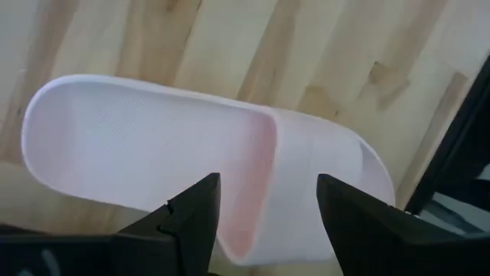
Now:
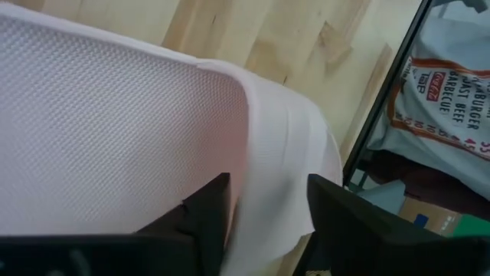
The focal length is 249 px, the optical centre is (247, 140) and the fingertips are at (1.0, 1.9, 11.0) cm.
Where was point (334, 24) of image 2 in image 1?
[386, 63]
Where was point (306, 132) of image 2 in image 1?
[335, 153]
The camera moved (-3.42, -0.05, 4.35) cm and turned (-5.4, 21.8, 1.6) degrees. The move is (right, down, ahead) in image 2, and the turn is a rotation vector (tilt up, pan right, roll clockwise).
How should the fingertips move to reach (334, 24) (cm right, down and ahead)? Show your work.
Same point in image 1: (386, 63)
Lens distortion: small
Corrected for the turn = (386, 63) rotated by (5.4, -21.8, -1.6) degrees = (279, 45)
Disparity in x = 279 - 334 = -55 px
Pixels from centre = 279 - 247 = 32 px
Depth = (focal length × move right - pixels from centre × move ahead) / disparity = (249 × (-3.42) - 32 × 4.35) / (-55) = (-851.58 - 139.2) / (-55) = -990.78 / (-55) = 18.0 cm
Right of the camera = (x - centre x) × depth / focal length = (334 - 247) × 18.0 / 249 = 6.3 cm
Down from the camera = (y - centre y) × depth / focal length = (24 - 140) × 18.0 / 249 = -8.4 cm
Offset = (right, down, depth) - fingertips = (6.3, -8.4, 18.0) - (1.0, 1.9, 11.0) = (5.3, -10.3, 7.0) cm
Between the fingers? no
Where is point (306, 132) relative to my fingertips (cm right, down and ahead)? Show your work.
Same point in image 1: (335, 153)
Lens distortion: small
Corrected for the turn = (335, 153) rotated by (5.4, -21.8, -1.6) degrees = (237, 128)
Disparity in x = 237 - 306 = -69 px
Pixels from centre = 237 - 247 = -10 px
Depth = (focal length × move right - pixels from centre × move ahead) / disparity = (249 × (-3.42) - (-10) × 4.35) / (-69) = (-851.58 - (-43.5)) / (-69) = -808.08 / (-69) = 11.7 cm
Right of the camera = (x - centre x) × depth / focal length = (306 - 247) × 11.7 / 249 = 2.8 cm
Down from the camera = (y - centre y) × depth / focal length = (132 - 140) × 11.7 / 249 = -0.4 cm
Offset = (right, down, depth) - fingertips = (2.8, -0.4, 11.7) - (1.0, 1.9, 11.0) = (1.8, -2.3, 0.7) cm
Between the fingers? no
